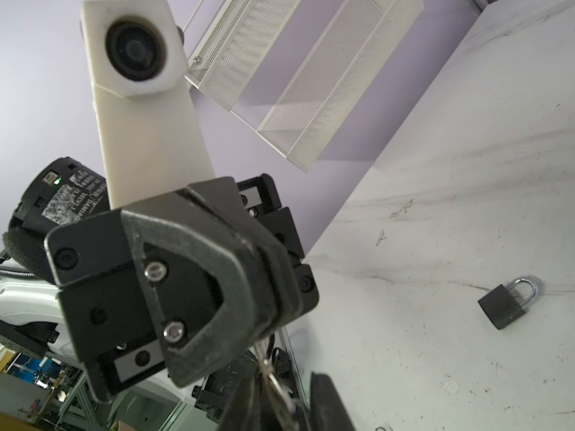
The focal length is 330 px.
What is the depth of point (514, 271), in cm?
32.7
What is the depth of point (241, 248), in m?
0.070
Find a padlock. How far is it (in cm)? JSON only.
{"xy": [504, 310], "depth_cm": 30.5}
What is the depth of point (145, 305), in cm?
13.2
